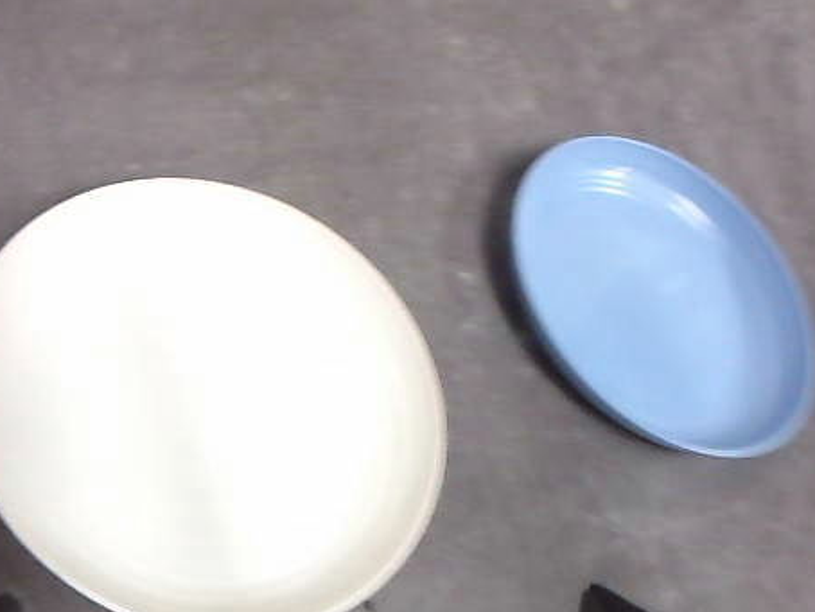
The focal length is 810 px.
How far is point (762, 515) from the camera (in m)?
0.450
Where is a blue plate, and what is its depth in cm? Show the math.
Position in the image: (668, 304)
Endpoints: (531, 166), (796, 432)
Apparent span = sqrt((796 - 531)^2 + (432 - 166)^2) = 375 px
Actual span: about 20.5 cm
Distance from the camera = focal length * actual span / apparent span = 810 * 20.5 / 375 = 44.3 cm
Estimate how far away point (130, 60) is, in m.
0.415
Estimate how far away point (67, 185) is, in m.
0.376
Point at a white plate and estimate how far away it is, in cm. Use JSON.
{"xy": [201, 411], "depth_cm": 35.4}
